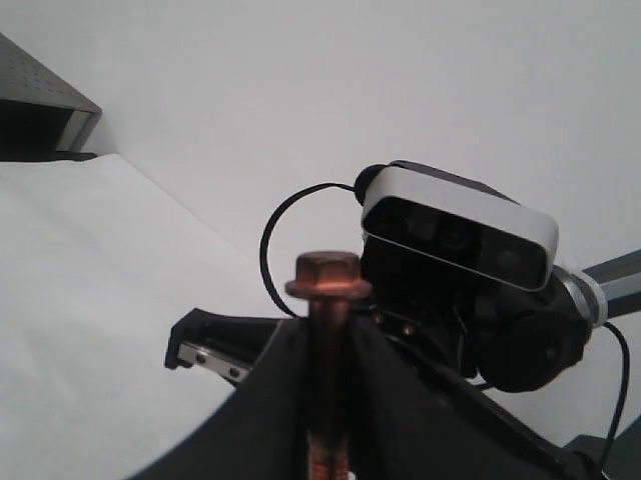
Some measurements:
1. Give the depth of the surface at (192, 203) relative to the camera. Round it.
80 centimeters
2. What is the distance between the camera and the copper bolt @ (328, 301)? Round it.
11 centimeters
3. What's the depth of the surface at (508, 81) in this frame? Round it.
69 centimeters
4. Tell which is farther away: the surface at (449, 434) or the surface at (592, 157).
the surface at (592, 157)
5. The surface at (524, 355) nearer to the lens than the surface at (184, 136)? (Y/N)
Y
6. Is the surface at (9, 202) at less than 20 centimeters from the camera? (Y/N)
N
